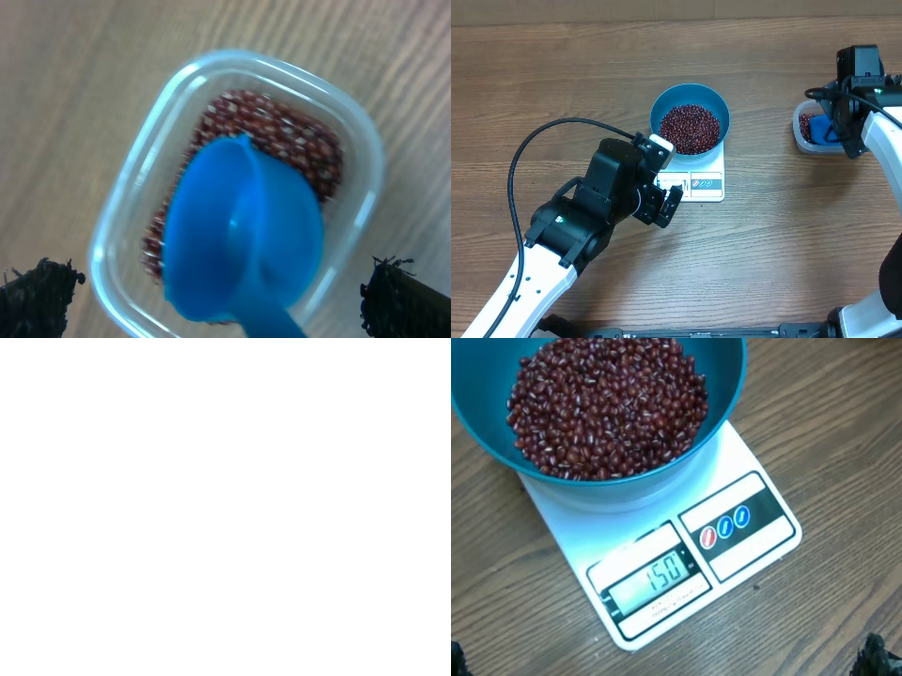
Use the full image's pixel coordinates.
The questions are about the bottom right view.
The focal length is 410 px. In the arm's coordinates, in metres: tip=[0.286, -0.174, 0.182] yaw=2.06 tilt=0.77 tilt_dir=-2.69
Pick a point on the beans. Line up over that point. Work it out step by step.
Beans: at (605, 398)
Spot straight below the gripper: (656, 658)
Offset right in the image: about -0.037 m
Offset up in the image: about 0.165 m
Image right, in the arm's axes = (cos(yaw), sin(yaw)) = (cos(2.06), sin(2.06)) = (-0.470, 0.883)
Image up, in the arm's axes = (-sin(yaw), cos(yaw)) = (-0.883, -0.470)
Move = offset right * image right + offset up * image up = -0.037 * (-0.470, 0.883) + 0.165 * (-0.883, -0.470) = (-0.128, -0.110) m
Goal = tip + move = (0.286, -0.174) + (-0.128, -0.110) = (0.158, -0.284) m
Length of the move = sqrt((-0.128)^2 + (-0.110)^2) = 0.169 m
Already lined up (within 0.02 m)? 0.169 >= 0.02, so no
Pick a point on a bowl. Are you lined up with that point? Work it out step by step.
Bowl: at (476, 360)
Spot straight below the gripper: (656, 658)
Offset right in the image: about -0.112 m
Offset up in the image: about 0.169 m
Image right, in the arm's axes = (cos(yaw), sin(yaw)) = (cos(2.06), sin(2.06)) = (-0.470, 0.883)
Image up, in the arm's axes = (-sin(yaw), cos(yaw)) = (-0.883, -0.470)
Move = offset right * image right + offset up * image up = -0.112 * (-0.470, 0.883) + 0.169 * (-0.883, -0.470) = (-0.097, -0.178) m
Goal = tip + move = (0.286, -0.174) + (-0.097, -0.178) = (0.189, -0.352) m
Length of the move = sqrt((-0.097)^2 + (-0.178)^2) = 0.203 m
Lined up (within 0.02 m)? 0.203 >= 0.02, so no
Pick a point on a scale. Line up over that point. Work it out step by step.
Scale: at (753, 534)
Spot straight below the gripper: (656, 658)
Offset right in the image: about 0.067 m
Offset up in the image: about 0.083 m
Image right, in the arm's axes = (cos(yaw), sin(yaw)) = (cos(2.06), sin(2.06)) = (-0.470, 0.883)
Image up, in the arm's axes = (-sin(yaw), cos(yaw)) = (-0.883, -0.470)
Move = offset right * image right + offset up * image up = 0.067 * (-0.470, 0.883) + 0.083 * (-0.883, -0.470) = (-0.105, 0.020) m
Goal = tip + move = (0.286, -0.174) + (-0.105, 0.020) = (0.181, -0.154) m
Length of the move = sqrt((-0.105)^2 + 0.020^2) = 0.107 m
Already lined up (within 0.02 m)? 0.107 >= 0.02, so no
